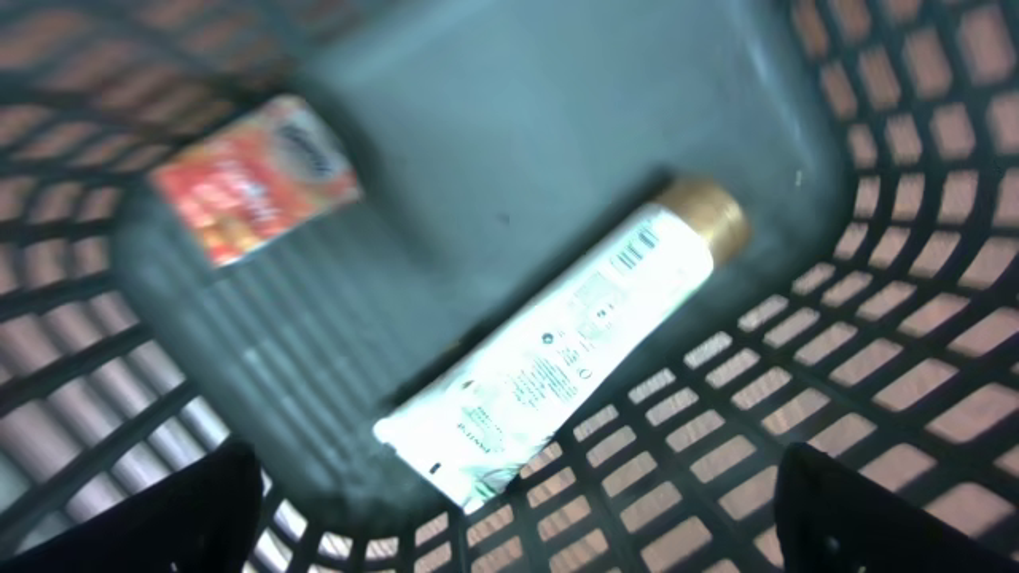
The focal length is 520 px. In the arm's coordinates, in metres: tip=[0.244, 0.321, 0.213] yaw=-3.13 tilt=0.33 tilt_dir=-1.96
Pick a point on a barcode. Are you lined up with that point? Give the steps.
Barcode: pixel (642, 244)
Where the gripper would land: (463, 295)
Offset right in the picture: about 0.084 m
Offset up in the picture: about 0.031 m
Picture right, in the arm's axes = (cos(yaw), sin(yaw)) = (cos(-3.13), sin(-3.13)) = (-1.000, -0.012)
Picture up, in the arm's axes = (-sin(yaw), cos(yaw)) = (0.012, -1.000)
Move = offset right * picture right + offset up * picture up = 0.084 * (-1.000, -0.012) + 0.031 * (0.012, -1.000) = (-0.084, -0.032) m
New position = tip + move = (0.244, 0.321) + (-0.084, -0.032) = (0.160, 0.289) m
Distance to move = sqrt((-0.084)^2 + (-0.032)^2) = 0.090 m
Lined up (within 0.02 m)? 0.090 >= 0.02, so no
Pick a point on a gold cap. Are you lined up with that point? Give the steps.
Gold cap: pixel (694, 198)
Where the gripper would land: (463, 295)
Offset right in the picture: about 0.113 m
Offset up in the picture: about 0.054 m
Picture right, in the arm's axes = (cos(yaw), sin(yaw)) = (cos(-3.13), sin(-3.13)) = (-1.000, -0.012)
Picture up, in the arm's axes = (-sin(yaw), cos(yaw)) = (0.012, -1.000)
Move = offset right * picture right + offset up * picture up = 0.113 * (-1.000, -0.012) + 0.054 * (0.012, -1.000) = (-0.112, -0.055) m
New position = tip + move = (0.244, 0.321) + (-0.112, -0.055) = (0.132, 0.266) m
Distance to move = sqrt((-0.112)^2 + (-0.055)^2) = 0.125 m
Lined up (within 0.02 m)? 0.125 >= 0.02, so no
